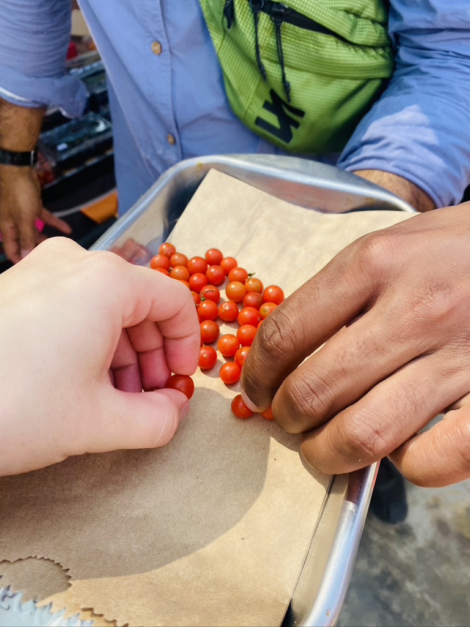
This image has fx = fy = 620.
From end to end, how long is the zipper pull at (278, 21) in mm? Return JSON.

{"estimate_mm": 85}

